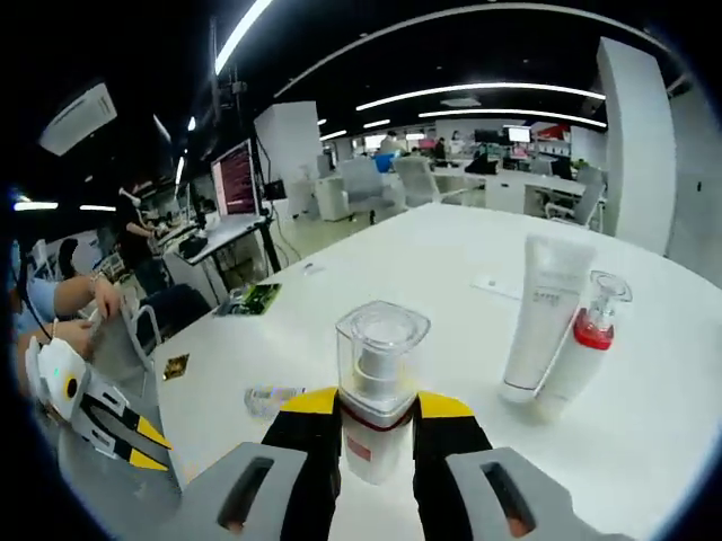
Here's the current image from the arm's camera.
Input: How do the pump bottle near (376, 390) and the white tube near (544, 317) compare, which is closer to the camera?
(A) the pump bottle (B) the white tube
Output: A
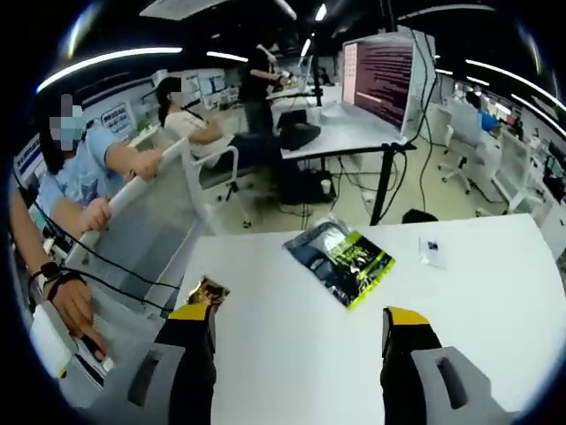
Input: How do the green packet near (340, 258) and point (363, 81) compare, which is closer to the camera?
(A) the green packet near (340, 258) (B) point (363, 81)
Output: A
